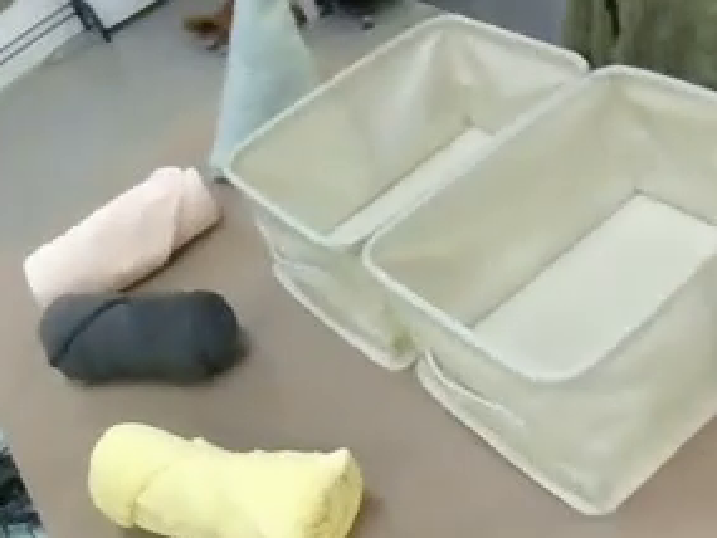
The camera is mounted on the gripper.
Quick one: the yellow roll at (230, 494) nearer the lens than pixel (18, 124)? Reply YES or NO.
YES

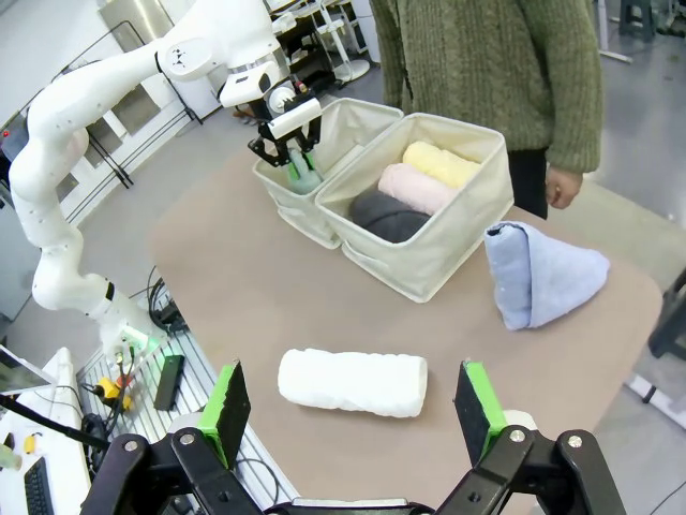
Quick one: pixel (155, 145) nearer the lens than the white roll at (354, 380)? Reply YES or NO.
NO

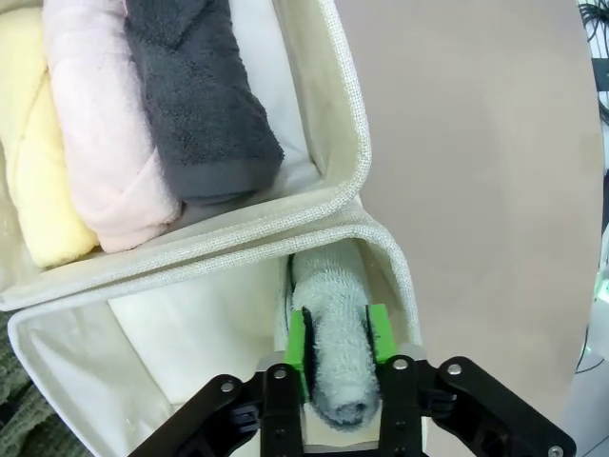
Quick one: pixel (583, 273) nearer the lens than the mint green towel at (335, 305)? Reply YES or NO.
NO

